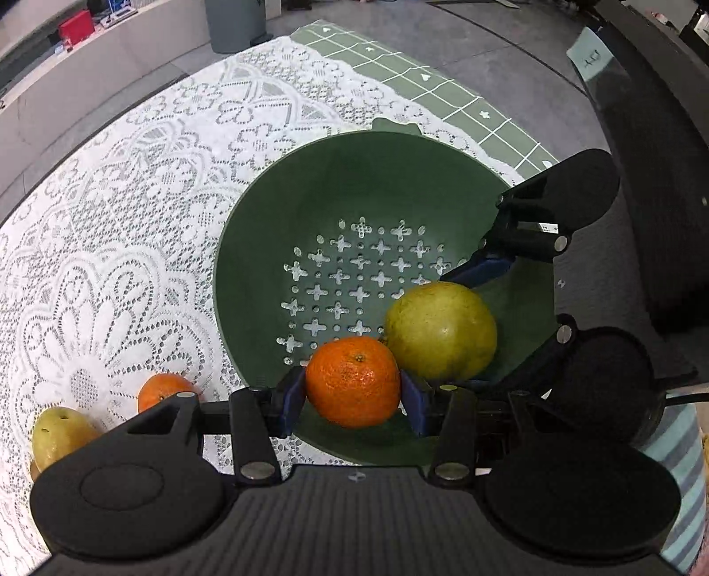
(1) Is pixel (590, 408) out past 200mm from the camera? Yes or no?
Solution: no
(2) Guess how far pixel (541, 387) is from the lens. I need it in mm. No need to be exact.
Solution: approx. 108mm
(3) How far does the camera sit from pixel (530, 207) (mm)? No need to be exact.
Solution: approx. 145mm
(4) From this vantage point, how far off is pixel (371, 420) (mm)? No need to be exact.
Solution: approx. 136mm
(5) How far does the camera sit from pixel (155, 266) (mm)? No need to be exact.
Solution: approx. 240mm
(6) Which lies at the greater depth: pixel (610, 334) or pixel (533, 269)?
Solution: pixel (533, 269)
